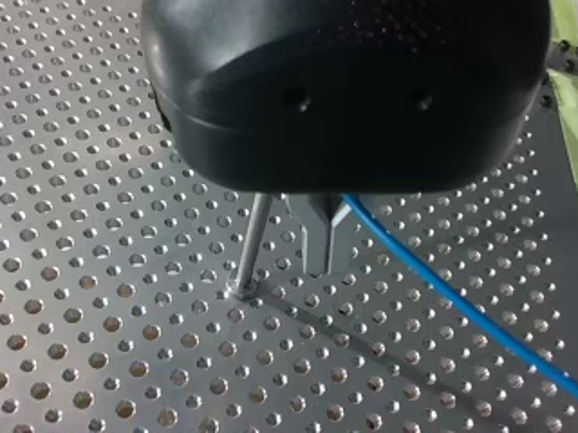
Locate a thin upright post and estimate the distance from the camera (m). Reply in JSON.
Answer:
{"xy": [251, 244], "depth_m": 0.269}

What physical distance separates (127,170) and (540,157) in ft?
0.994

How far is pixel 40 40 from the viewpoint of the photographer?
396 millimetres

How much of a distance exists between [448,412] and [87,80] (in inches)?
12.21

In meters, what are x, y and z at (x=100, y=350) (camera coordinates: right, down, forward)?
(-0.094, 0.067, 0.271)

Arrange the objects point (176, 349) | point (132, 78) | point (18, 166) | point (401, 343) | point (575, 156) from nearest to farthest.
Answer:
point (176, 349), point (401, 343), point (18, 166), point (132, 78), point (575, 156)

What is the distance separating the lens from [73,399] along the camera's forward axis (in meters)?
0.255

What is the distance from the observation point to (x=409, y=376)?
0.295 metres

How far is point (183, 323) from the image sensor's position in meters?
0.288

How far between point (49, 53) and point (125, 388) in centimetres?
24.9

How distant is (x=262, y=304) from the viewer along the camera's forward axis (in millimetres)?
304

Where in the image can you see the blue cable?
(474, 320)

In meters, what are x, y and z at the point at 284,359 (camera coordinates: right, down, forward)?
(-0.002, 0.076, 0.286)

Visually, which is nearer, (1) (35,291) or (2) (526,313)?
(1) (35,291)

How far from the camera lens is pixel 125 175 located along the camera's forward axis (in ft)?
1.107

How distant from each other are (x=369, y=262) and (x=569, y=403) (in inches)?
5.28

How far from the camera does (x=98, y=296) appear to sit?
0.288m

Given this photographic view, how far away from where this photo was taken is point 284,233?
336 millimetres
